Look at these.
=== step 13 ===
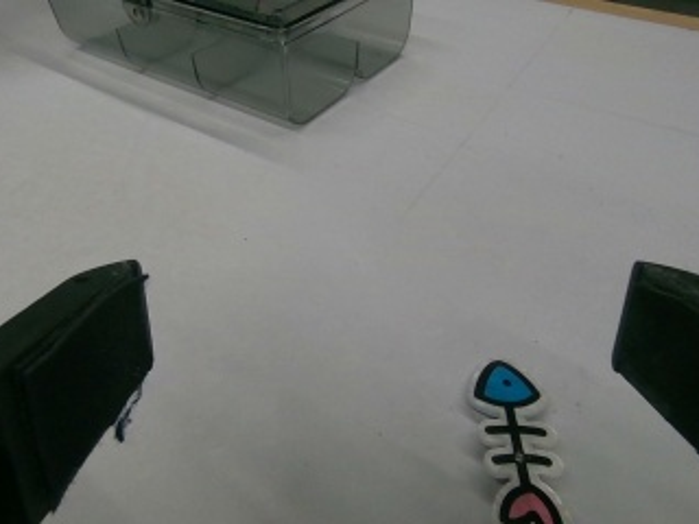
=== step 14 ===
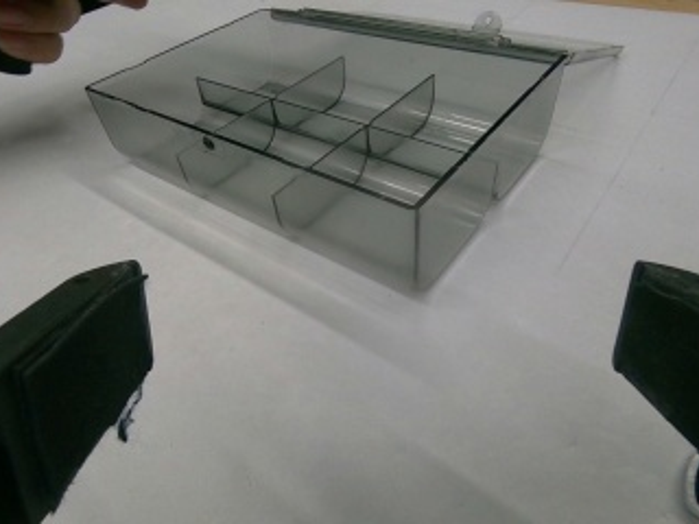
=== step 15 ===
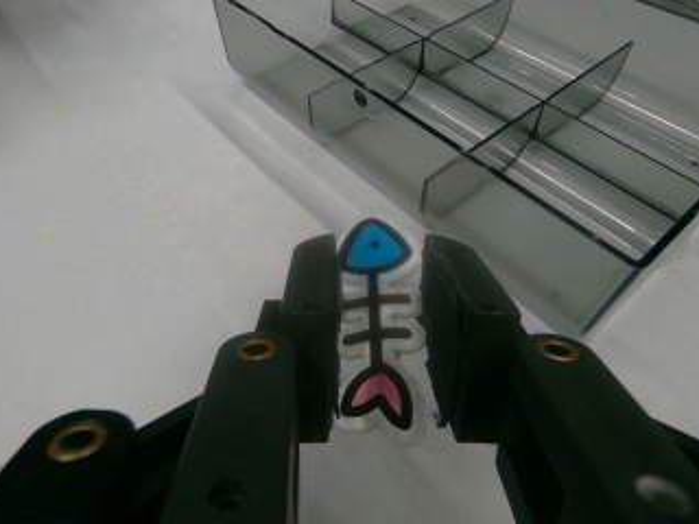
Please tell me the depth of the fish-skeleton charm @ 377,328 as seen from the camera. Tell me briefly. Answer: Depth: 0.085 metres.
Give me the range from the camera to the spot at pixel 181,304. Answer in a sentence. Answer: It's about 0.151 metres away.
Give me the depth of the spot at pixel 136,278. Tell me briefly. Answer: Maybe 0.157 metres.
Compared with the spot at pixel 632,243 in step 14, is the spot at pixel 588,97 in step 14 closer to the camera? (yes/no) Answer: No.
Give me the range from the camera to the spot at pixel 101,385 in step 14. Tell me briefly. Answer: Close to 0.069 metres.
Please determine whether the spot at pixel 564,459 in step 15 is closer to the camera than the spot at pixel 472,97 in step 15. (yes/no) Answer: Yes.
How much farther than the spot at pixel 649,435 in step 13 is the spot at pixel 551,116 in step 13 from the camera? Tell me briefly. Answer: 0.118 metres.
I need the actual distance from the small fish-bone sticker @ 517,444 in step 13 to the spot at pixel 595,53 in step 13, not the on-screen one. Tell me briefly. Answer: About 0.282 metres, straight-line.
